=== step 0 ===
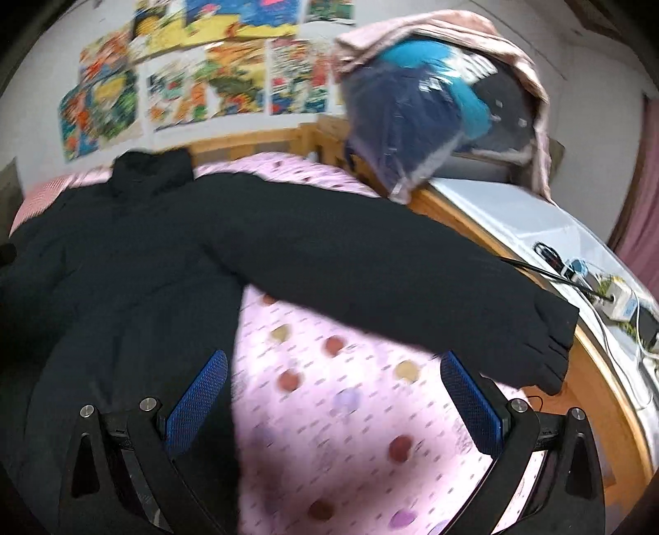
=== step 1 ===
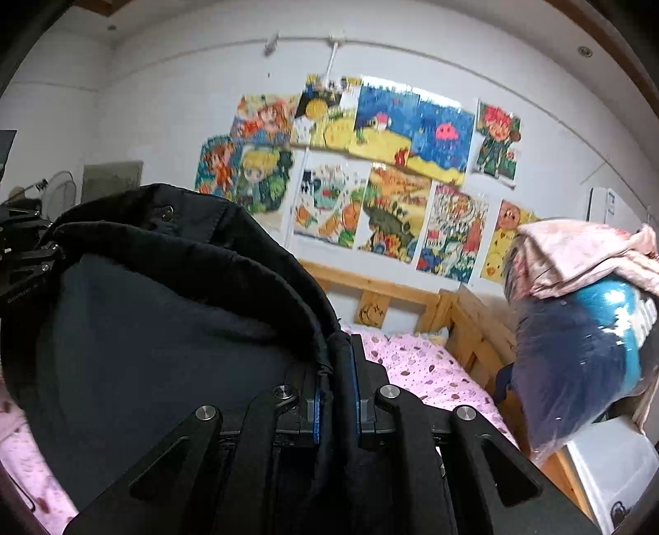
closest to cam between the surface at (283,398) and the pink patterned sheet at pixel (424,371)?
the surface at (283,398)
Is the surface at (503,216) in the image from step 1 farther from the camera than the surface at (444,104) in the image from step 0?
yep
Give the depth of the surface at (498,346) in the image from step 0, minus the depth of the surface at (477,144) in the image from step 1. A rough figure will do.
-652mm
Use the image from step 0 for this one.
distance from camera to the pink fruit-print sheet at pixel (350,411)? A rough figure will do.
144mm
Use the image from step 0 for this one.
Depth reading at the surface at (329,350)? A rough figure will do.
187mm
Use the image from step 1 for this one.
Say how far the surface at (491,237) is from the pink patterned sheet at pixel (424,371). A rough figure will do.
750mm
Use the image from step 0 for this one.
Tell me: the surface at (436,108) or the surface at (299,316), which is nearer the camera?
the surface at (299,316)
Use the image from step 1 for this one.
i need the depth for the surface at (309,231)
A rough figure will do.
1027mm
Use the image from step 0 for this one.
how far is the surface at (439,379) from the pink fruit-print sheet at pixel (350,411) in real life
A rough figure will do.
65mm
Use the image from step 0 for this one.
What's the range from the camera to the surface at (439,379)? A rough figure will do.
156mm
